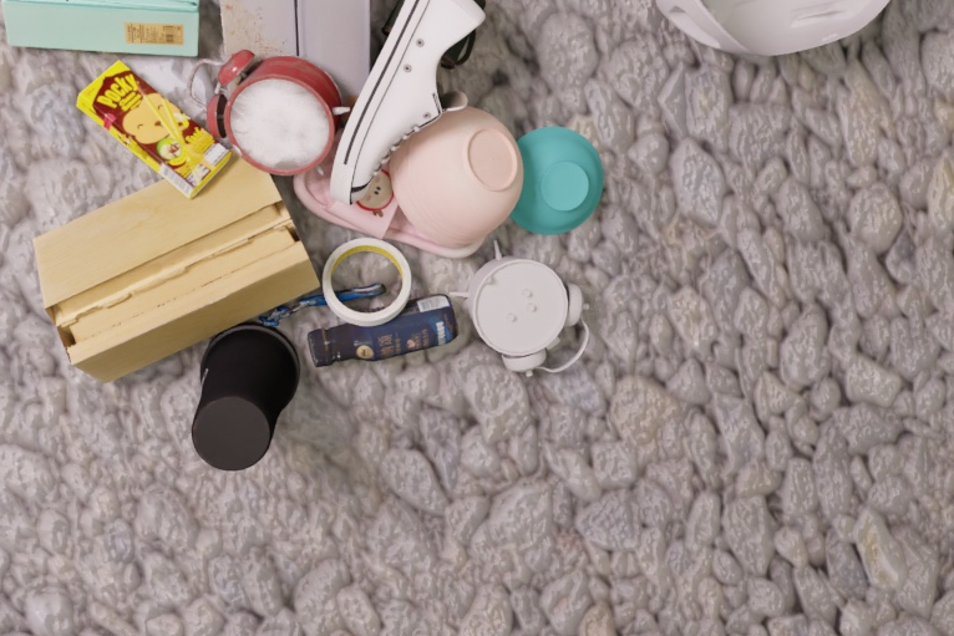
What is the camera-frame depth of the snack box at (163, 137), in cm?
114.0
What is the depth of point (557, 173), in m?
1.223
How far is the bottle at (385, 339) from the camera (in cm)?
122.7
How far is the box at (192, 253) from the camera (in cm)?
114.4
